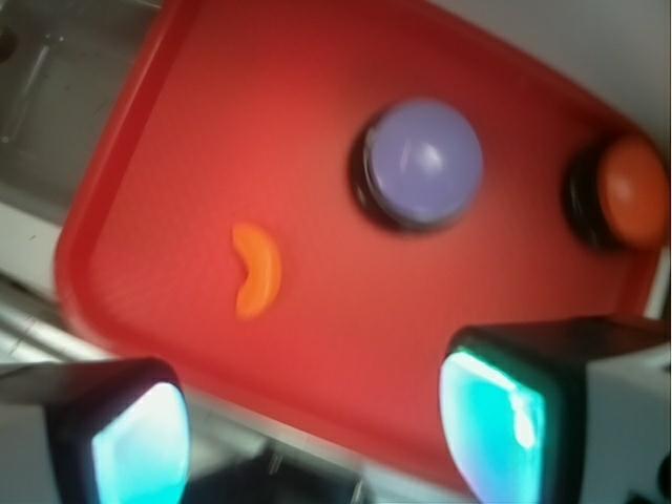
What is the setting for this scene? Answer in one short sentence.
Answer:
The objects are on a red tray with a raised rim.
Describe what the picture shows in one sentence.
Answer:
A camera looks down past two gripper fingers at a red tray holding a small curved orange piece and two round-topped objects, one purple and one orange, with dark sides.
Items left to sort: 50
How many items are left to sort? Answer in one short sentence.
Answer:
There are 50 items left to sort.
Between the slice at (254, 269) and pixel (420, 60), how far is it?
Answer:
My estimate is 18.8 centimetres.
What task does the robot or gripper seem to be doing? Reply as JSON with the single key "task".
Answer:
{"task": "picking up or handling small objects"}
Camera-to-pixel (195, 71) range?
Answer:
Depth: 22.7 centimetres.
